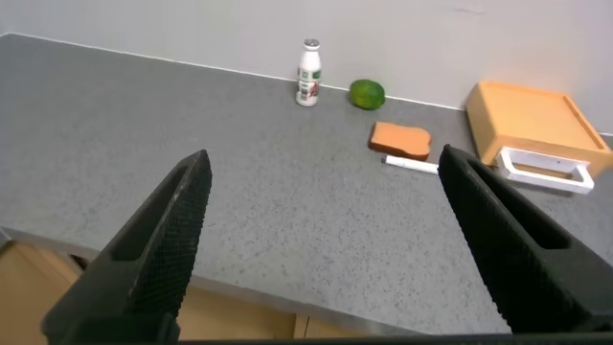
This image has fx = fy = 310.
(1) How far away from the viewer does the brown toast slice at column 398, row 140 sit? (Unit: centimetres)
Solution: 62 centimetres
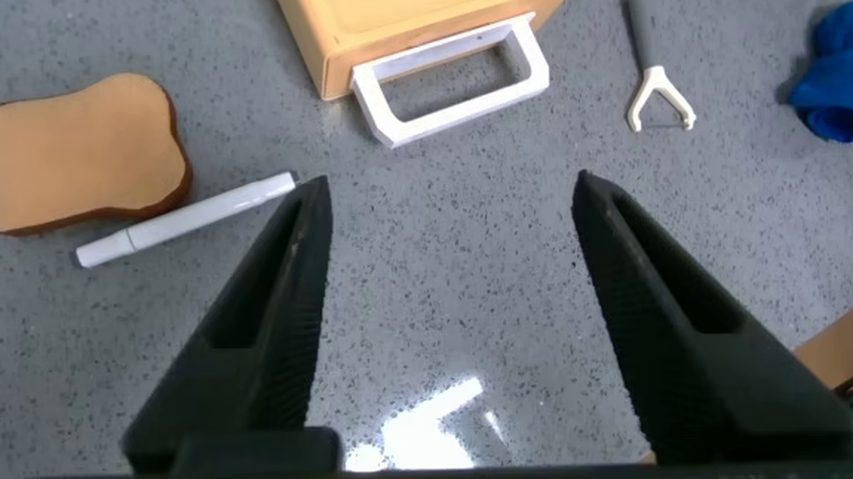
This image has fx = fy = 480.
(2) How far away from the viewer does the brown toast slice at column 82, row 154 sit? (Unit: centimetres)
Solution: 30 centimetres
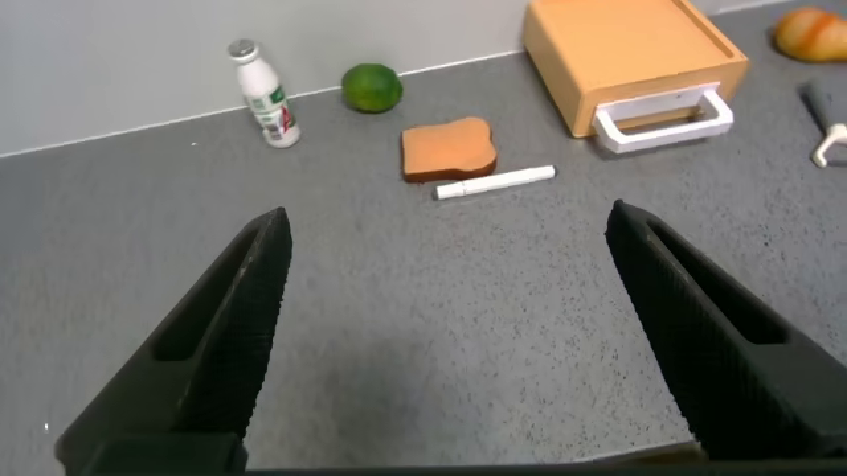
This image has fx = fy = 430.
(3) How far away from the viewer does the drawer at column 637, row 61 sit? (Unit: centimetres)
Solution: 51 centimetres
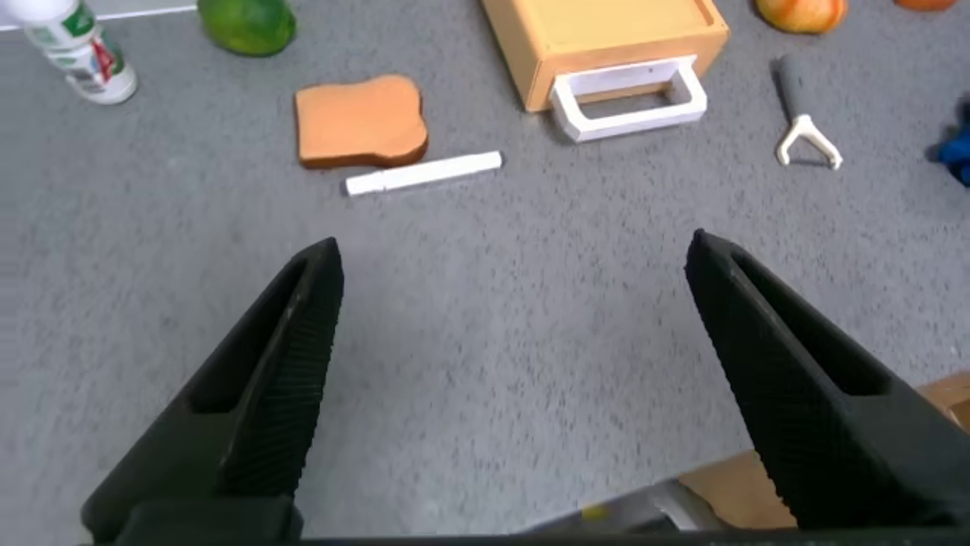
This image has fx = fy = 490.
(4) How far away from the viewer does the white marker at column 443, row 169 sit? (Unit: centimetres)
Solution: 44 centimetres
